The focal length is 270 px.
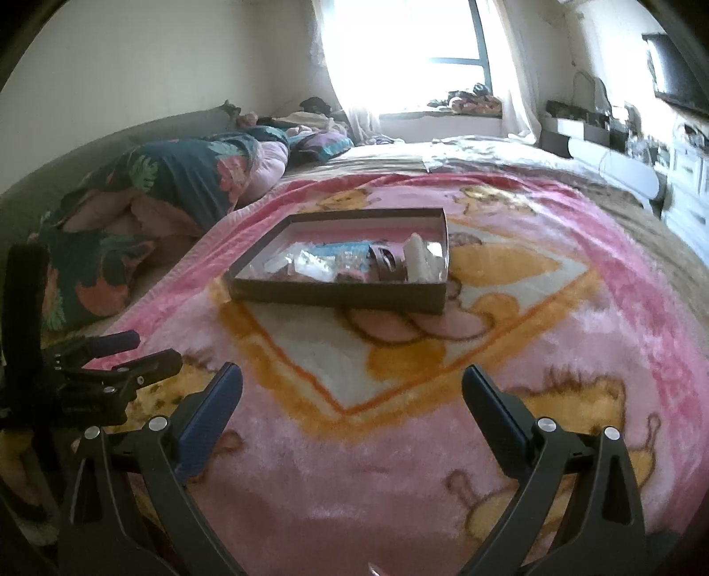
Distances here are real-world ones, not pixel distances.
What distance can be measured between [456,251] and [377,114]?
2642mm

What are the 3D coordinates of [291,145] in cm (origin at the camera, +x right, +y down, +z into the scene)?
(-32.4, -77.9, 128.3)

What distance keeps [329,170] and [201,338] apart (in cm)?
101.0

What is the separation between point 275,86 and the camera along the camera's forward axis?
2289 mm

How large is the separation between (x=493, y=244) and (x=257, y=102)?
2.835 meters

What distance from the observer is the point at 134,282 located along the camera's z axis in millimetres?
517

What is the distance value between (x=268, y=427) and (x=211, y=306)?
244 mm

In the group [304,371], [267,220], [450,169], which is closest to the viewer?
[304,371]

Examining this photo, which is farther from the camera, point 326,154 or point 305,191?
point 326,154

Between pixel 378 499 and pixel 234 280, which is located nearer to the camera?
pixel 378 499

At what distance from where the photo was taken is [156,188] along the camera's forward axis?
479 millimetres

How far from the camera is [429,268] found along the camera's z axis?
0.968 ft

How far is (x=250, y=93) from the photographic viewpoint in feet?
6.730

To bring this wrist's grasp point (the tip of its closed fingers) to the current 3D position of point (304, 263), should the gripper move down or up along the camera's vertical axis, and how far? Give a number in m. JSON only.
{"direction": "up", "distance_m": 0.072}

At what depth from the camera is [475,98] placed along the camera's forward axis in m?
2.026

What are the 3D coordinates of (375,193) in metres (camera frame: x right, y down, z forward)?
(0.062, -0.252, 0.668)

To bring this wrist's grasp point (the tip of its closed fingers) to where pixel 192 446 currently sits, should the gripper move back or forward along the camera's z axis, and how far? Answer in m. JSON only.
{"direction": "back", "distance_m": 0.064}

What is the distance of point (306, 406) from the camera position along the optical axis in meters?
0.207

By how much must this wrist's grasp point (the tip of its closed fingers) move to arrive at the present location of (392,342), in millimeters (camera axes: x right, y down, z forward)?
(39, 13, 131)

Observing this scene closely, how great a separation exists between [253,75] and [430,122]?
193.9cm

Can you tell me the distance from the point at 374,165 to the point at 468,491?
112.2 cm

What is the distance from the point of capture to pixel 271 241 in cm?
47.0

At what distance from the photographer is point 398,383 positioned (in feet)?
0.712

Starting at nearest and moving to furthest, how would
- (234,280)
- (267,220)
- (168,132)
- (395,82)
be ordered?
(234,280), (267,220), (168,132), (395,82)

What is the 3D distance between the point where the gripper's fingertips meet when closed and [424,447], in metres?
0.095

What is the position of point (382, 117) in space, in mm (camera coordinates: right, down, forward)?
(322, -1822, 2420)

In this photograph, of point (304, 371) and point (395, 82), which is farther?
point (395, 82)
